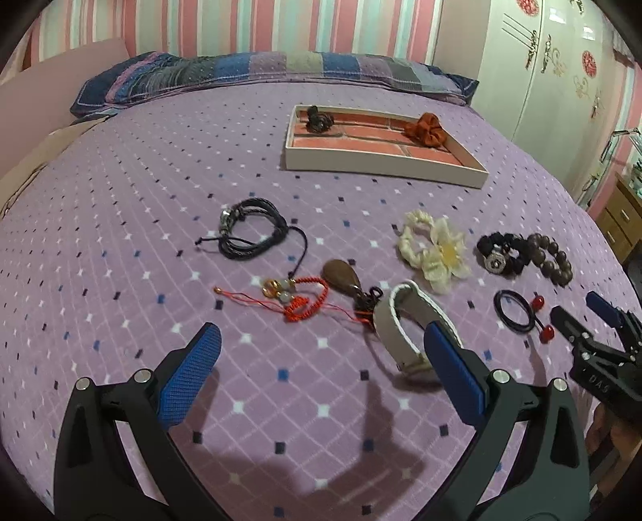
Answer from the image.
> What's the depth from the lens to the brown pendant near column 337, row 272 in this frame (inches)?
Approximately 7.7 in.
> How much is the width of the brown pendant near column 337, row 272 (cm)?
I'd estimate 2.3 cm.
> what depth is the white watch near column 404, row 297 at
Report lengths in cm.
Roughly 17.1 cm.
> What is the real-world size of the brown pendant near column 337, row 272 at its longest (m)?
Somewhere around 0.036 m.
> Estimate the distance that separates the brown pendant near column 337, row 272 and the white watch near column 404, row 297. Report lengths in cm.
Approximately 5.6 cm.
